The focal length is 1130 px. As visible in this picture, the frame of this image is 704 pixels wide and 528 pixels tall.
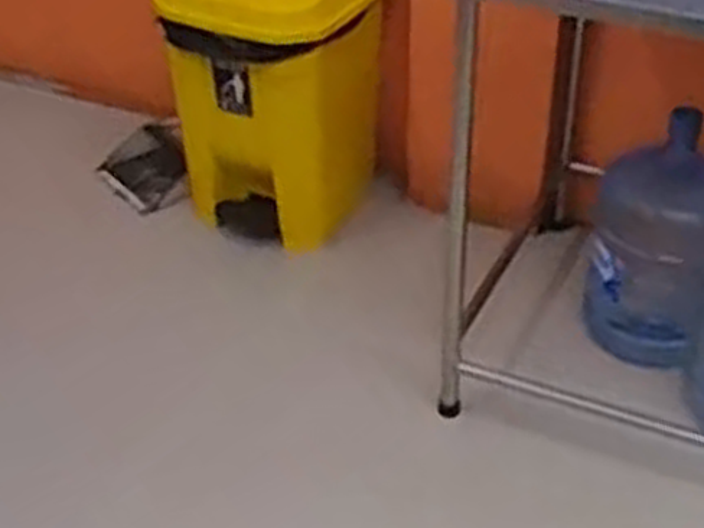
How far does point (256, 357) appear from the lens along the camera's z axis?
2178mm

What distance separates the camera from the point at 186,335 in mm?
2269

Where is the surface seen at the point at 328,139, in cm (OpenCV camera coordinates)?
(-4.4, -23.9, 216.0)

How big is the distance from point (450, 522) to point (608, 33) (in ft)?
2.885

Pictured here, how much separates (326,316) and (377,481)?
0.346 m

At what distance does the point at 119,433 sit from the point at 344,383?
47.2cm

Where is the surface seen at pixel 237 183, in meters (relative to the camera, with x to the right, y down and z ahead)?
(-0.225, -0.158, 2.237)

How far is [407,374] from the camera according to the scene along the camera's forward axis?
78.82 inches

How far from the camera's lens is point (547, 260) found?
6.752 ft

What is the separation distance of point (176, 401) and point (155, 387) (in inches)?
2.75

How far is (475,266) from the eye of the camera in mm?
1929

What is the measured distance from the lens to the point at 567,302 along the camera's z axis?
2027 mm

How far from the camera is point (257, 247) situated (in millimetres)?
2258

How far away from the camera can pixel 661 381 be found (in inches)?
76.87

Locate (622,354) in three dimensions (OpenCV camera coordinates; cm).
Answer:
(48.0, 15.9, 197.9)

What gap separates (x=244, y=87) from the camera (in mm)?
2034

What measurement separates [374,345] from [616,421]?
465mm

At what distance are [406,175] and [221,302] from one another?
0.459 meters
